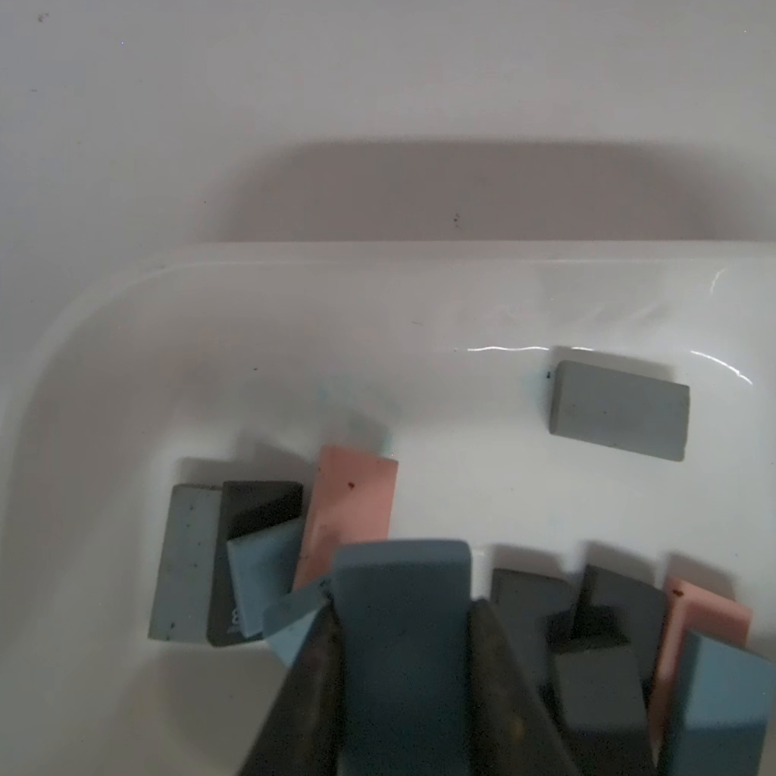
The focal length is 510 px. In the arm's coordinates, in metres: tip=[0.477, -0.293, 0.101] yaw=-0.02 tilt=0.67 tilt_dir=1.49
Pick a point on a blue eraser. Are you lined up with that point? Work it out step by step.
Blue eraser: at (402, 677)
Going straight down, the gripper lands at: (398, 624)
Error right in the picture: about 0.000 m
Error up in the picture: about -0.003 m
Picture right, in the arm's axes = (cos(yaw), sin(yaw)) = (cos(-0.02), sin(-0.02)) = (1.000, -0.020)
Picture up, in the arm's axes = (-sin(yaw), cos(yaw)) = (0.020, 1.000)
Move = error right * picture right + error up * picture up = 0.000 * (1.000, -0.020) + (-0.003) * (0.020, 1.000) = (0.000, -0.003) m
Target = tip + move = (0.477, -0.293) + (0.000, -0.003) = (0.477, -0.296) m
Distance to move = sqrt(0.000^2 + (-0.003)^2) = 0.003 m
Lined up (within 0.02 m)? 0.003 < 0.02, so yes
